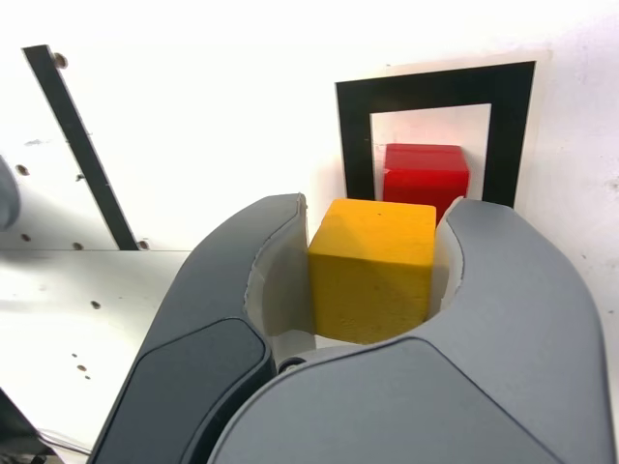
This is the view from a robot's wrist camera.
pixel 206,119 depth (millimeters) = 229
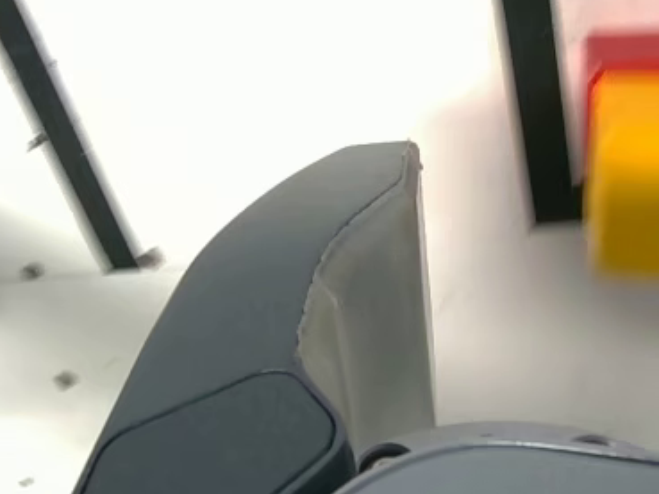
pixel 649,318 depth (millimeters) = 259
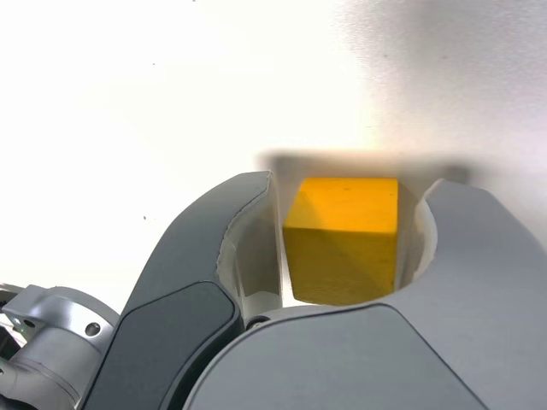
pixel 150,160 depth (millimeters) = 179
